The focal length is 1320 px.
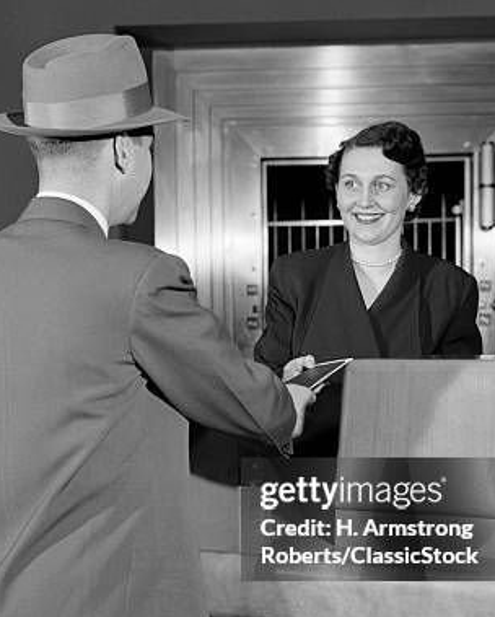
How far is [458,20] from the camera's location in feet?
15.4

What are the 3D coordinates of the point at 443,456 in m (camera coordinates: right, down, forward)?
(0.29, 0.22, 1.97)

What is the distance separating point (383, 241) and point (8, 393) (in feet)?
4.35

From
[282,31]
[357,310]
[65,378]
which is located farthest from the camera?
[282,31]

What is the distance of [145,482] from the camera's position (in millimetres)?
1655

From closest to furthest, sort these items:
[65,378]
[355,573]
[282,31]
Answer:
[65,378] → [355,573] → [282,31]

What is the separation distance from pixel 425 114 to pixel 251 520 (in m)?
3.22

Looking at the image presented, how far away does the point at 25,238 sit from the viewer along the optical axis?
5.53 ft

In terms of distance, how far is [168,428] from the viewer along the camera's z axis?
1.70 meters

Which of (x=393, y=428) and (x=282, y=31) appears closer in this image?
(x=393, y=428)

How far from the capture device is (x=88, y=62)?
1775 millimetres

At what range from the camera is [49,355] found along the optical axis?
5.31ft

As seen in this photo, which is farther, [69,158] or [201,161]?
[201,161]

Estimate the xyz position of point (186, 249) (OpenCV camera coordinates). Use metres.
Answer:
(-0.23, -0.22, 5.02)

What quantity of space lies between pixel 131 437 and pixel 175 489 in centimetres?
9

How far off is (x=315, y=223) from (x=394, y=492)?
3.06 m

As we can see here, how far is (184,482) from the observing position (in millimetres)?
1703

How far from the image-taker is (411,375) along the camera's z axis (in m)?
2.01

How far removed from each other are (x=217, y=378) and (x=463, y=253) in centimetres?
343

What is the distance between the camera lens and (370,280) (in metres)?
2.80

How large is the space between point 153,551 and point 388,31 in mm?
3521

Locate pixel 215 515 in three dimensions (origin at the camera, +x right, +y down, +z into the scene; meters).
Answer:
(-0.05, 0.33, 2.11)

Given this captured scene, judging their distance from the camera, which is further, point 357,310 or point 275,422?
point 357,310
